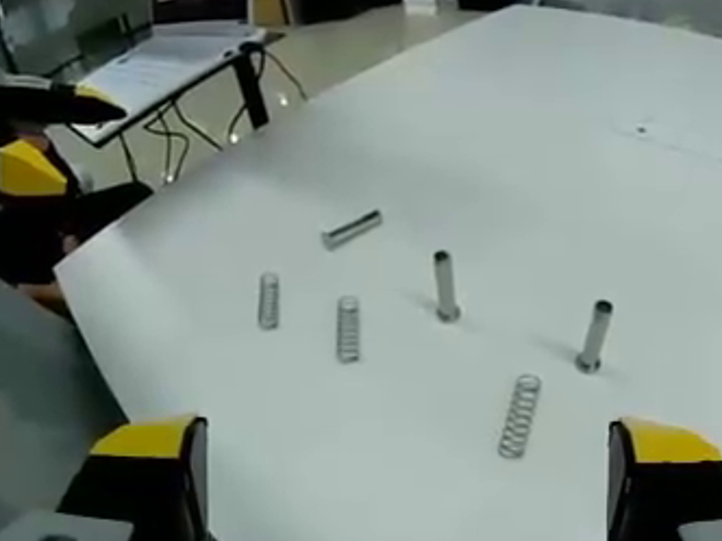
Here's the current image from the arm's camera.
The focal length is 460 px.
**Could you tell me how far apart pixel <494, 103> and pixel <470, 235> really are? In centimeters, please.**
About 28.7 centimeters, straight-line.

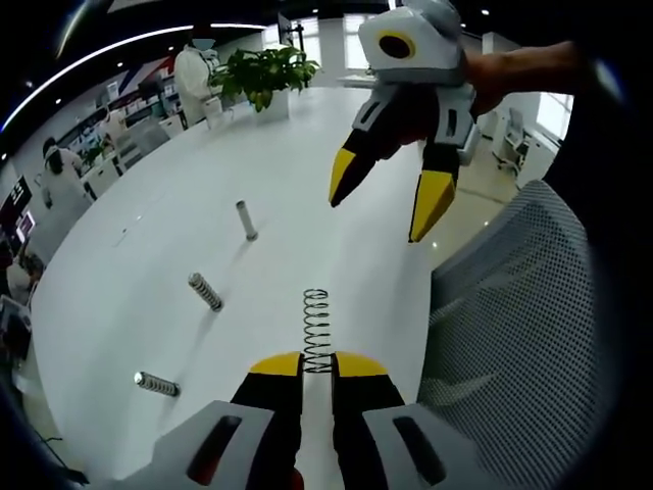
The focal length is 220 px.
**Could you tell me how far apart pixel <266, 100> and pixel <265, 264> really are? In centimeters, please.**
About 66.6 centimeters, straight-line.

